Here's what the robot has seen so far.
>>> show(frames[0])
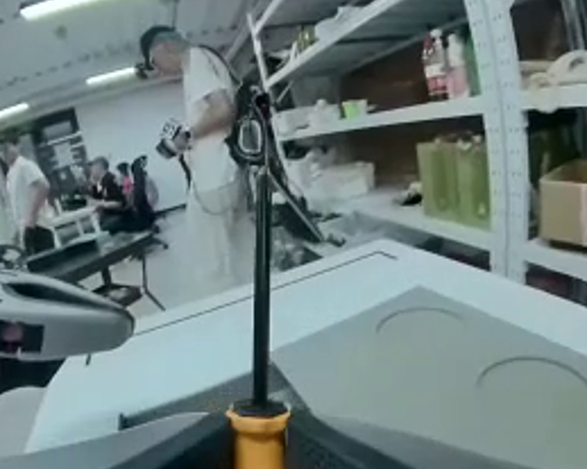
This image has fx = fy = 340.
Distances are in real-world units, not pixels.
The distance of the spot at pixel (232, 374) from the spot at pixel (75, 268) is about 1510 mm.
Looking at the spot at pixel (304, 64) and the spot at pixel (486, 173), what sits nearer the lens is the spot at pixel (486, 173).
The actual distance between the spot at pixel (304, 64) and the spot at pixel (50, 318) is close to 2055 mm.
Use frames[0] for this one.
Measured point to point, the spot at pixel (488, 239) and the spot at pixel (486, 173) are 207 mm apart.
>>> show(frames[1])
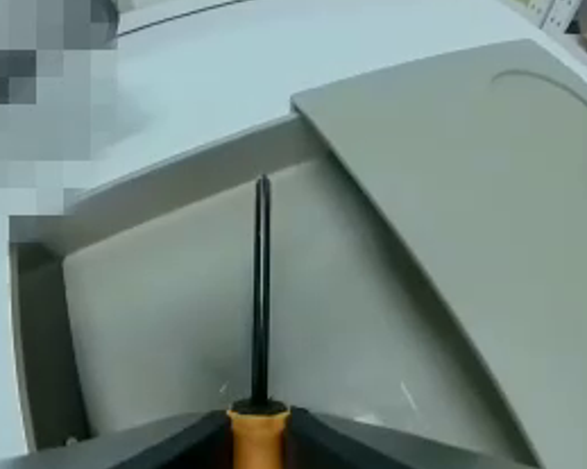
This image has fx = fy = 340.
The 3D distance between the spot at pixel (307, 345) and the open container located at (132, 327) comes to 78 mm.
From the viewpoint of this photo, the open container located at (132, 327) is 140 mm away.
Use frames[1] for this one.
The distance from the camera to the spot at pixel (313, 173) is 182 mm.
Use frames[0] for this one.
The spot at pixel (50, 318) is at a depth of 176 mm.
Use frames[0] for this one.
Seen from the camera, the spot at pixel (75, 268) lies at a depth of 1483 mm.
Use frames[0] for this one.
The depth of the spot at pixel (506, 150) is 883 mm.
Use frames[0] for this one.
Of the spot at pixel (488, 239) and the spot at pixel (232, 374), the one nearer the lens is the spot at pixel (232, 374).
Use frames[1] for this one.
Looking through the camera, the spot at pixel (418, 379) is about 130 mm away.
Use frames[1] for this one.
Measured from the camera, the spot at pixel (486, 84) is 163 mm away.
